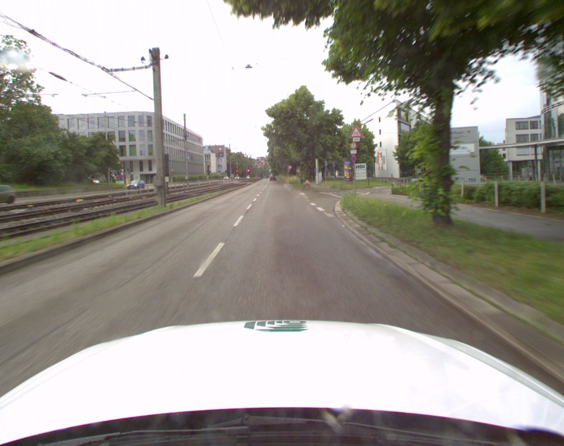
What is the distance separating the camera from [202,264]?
22.6ft

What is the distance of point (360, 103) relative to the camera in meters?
8.89

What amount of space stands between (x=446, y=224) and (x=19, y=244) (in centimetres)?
945

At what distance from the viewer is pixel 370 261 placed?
23.2ft

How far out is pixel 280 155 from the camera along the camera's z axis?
75.6 metres

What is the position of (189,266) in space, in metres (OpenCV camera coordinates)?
(-1.61, 0.73, 6.67)

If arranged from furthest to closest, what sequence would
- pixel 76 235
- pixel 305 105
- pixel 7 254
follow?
pixel 305 105 > pixel 76 235 > pixel 7 254

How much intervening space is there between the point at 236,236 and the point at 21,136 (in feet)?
164

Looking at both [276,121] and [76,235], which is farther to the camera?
[276,121]

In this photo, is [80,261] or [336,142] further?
[336,142]

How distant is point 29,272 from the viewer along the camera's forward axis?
21.2ft

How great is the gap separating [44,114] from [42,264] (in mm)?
48663

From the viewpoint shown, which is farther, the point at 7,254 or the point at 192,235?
the point at 192,235

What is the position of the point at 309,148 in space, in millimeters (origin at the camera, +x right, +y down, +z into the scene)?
(2673, -7418, 37498)

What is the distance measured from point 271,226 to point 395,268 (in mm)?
5855

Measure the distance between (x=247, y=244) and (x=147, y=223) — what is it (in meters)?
5.67

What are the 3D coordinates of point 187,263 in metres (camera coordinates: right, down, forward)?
(-1.71, 0.71, 6.92)

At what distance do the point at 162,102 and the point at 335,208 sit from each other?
9801 millimetres

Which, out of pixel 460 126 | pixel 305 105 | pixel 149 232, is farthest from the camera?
pixel 305 105

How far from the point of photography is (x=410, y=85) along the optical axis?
9111 mm

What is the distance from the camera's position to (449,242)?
725 cm

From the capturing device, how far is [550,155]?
124 feet

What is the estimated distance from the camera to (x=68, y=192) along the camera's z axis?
146ft
